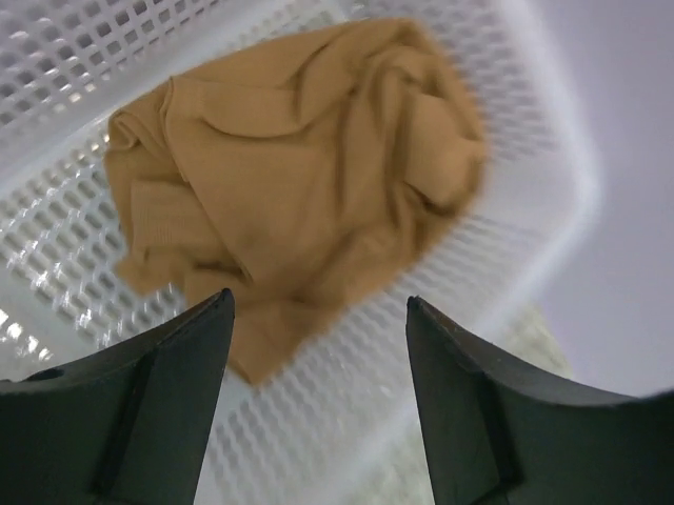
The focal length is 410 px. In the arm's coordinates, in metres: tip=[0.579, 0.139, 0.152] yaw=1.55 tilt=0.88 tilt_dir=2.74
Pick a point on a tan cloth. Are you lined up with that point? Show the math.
Tan cloth: at (293, 168)
Spot straight below the gripper: (254, 270)
Error right in the picture: about 0.024 m
Error up in the picture: about 0.062 m
Picture right, in the arm's axes = (cos(yaw), sin(yaw)) = (cos(1.55), sin(1.55)) = (0.021, 1.000)
Picture up, in the arm's axes = (-sin(yaw), cos(yaw)) = (-1.000, 0.021)
Move = error right * picture right + error up * picture up = 0.024 * (0.021, 1.000) + 0.062 * (-1.000, 0.021) = (-0.061, 0.025) m
Goal = tip + move = (0.579, 0.139) + (-0.061, 0.025) = (0.518, 0.164) m
Distance to move = sqrt((-0.061)^2 + 0.025^2) = 0.066 m
Lined up (within 0.02 m)? 0.066 >= 0.02, so no
